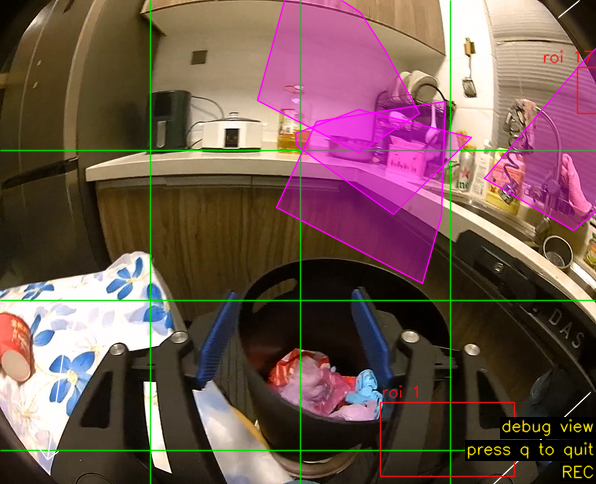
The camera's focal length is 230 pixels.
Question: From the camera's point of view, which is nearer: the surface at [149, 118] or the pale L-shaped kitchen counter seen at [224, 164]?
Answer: pale L-shaped kitchen counter seen at [224, 164]

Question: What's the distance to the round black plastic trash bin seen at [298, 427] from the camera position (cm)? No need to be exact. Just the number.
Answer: 13

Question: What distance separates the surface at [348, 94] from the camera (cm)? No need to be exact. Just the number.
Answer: 110

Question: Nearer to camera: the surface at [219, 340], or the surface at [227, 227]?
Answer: surface at [219, 340]

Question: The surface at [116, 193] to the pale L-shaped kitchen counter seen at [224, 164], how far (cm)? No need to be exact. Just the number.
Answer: 43

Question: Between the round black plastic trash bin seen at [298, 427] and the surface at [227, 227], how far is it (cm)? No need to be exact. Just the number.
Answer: 68

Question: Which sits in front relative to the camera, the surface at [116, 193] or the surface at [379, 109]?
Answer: surface at [116, 193]

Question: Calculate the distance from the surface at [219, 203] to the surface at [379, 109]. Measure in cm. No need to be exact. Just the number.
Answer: 108

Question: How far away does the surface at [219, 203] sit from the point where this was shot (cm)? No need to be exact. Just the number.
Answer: 71

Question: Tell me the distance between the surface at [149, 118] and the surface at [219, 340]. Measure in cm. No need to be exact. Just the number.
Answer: 109

